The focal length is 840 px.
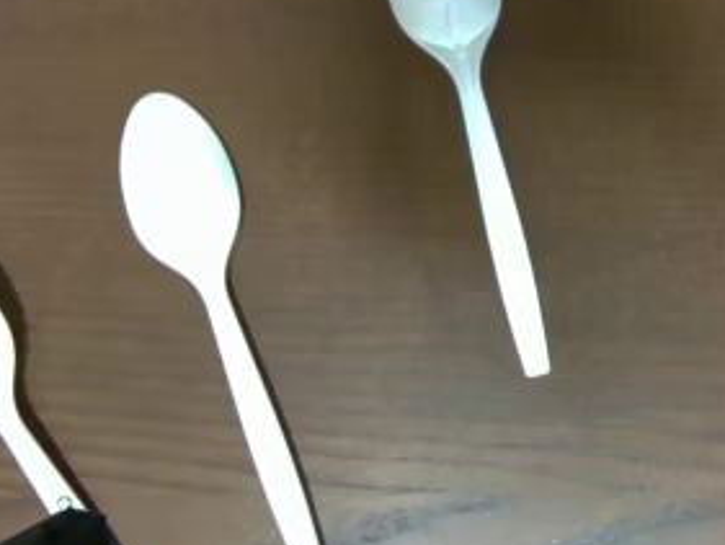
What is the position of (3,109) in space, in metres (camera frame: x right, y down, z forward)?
(-0.119, -0.055, 0.304)

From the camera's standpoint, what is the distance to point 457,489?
273 millimetres

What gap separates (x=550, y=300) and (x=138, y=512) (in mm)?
153

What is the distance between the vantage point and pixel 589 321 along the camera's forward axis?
267mm

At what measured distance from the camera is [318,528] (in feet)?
0.921

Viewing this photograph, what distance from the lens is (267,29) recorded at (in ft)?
0.949

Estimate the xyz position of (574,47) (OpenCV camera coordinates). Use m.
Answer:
(0.071, -0.075, 0.271)

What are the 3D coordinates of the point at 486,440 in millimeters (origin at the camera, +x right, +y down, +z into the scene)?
(41, 55, 272)

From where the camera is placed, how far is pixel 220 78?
29.1 cm

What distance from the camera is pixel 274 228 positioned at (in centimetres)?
28.6

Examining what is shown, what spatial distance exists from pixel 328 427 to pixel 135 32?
14.8cm

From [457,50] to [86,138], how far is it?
128mm

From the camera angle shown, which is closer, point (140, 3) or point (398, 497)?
point (398, 497)

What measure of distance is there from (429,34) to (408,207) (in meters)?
0.058

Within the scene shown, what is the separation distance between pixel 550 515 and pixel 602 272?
0.265ft

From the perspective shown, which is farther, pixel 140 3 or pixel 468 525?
pixel 140 3

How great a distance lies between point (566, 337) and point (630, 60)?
9.4cm

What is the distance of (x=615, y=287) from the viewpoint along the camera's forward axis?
266mm

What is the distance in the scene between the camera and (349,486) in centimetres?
27.9

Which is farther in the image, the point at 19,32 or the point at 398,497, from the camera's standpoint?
the point at 19,32

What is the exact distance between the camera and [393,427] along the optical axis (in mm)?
278
